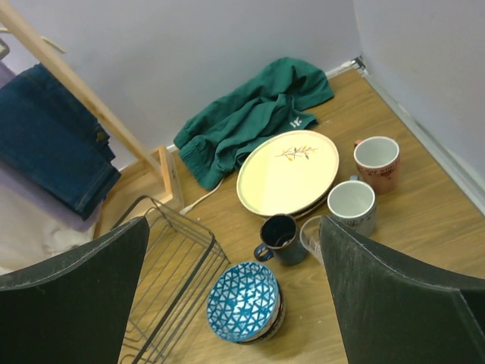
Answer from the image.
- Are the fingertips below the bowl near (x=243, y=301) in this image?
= no
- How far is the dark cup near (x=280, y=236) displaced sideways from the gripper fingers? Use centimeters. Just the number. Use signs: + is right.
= 6.8
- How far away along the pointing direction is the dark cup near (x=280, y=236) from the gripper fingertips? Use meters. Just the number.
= 0.173
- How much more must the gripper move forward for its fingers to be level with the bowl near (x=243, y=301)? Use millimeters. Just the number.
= 82
